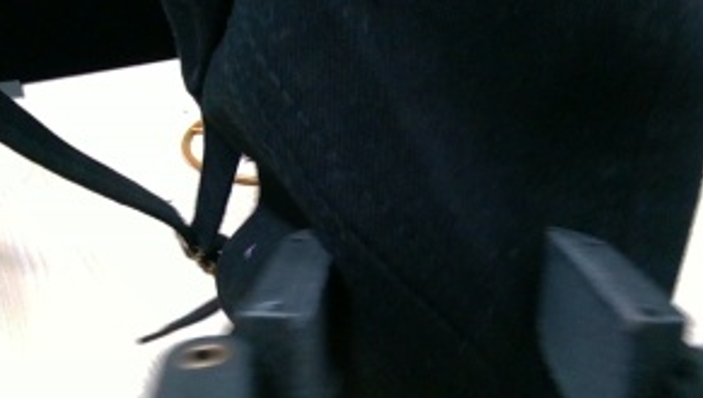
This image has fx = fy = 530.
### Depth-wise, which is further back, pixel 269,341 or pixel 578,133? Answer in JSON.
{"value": "pixel 578,133"}

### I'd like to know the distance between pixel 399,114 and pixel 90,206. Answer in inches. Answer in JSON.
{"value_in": 12.4}

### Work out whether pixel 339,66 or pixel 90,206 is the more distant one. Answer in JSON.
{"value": "pixel 90,206"}

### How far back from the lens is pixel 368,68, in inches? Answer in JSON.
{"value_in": 4.3}

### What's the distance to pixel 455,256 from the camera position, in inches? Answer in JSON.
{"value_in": 4.3}

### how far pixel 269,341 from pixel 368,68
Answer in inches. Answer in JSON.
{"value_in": 2.4}

